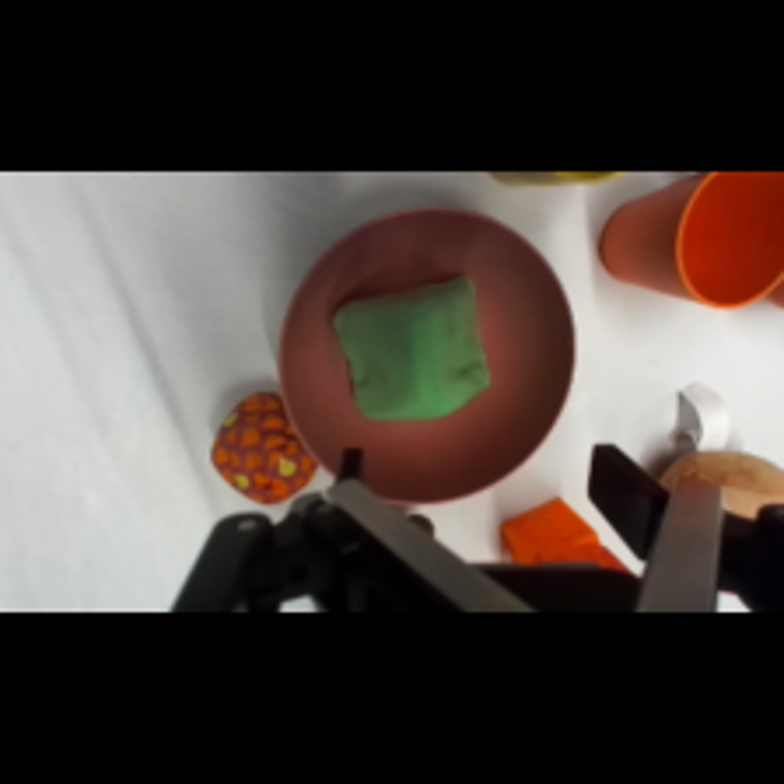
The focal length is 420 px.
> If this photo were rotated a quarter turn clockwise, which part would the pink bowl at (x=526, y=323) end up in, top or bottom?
bottom
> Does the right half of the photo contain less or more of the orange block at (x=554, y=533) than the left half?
more
